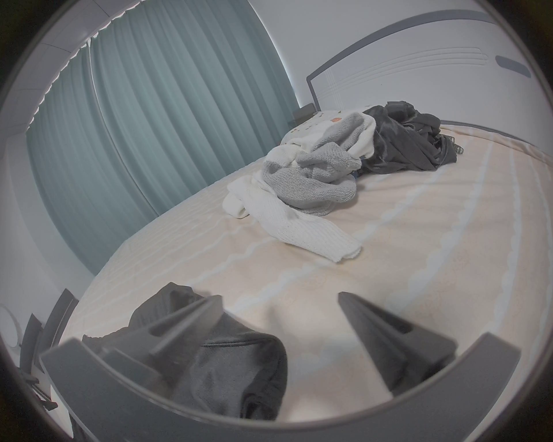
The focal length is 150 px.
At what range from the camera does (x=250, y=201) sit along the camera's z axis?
245mm

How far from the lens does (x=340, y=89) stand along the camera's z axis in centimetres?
67.3

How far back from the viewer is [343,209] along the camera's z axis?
20.1cm

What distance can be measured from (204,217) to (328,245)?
0.39 m

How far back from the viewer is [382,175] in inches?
9.10

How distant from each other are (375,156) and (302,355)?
11.75 inches

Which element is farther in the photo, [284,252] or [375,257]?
[284,252]

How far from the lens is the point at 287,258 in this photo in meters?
0.17

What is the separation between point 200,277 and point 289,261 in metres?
0.14

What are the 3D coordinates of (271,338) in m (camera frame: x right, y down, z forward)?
(-0.003, 0.090, 0.097)

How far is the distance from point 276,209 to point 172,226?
1.677 feet

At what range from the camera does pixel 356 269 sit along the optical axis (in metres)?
0.12

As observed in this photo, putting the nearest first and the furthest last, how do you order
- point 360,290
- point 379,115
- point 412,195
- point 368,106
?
point 360,290
point 412,195
point 379,115
point 368,106

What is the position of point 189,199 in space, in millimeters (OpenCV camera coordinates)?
(-576, -143, 904)

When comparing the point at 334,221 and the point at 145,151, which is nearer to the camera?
the point at 334,221

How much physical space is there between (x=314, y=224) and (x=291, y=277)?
60mm

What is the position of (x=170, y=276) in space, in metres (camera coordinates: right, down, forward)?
(-0.195, 0.103, 0.232)

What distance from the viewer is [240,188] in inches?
10.92

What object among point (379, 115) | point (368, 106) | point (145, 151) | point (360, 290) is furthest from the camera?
point (145, 151)

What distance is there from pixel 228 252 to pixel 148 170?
146.1 cm

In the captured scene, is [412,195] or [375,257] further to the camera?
[412,195]

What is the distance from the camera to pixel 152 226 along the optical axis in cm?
77.7

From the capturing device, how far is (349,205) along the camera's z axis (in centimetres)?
20.3
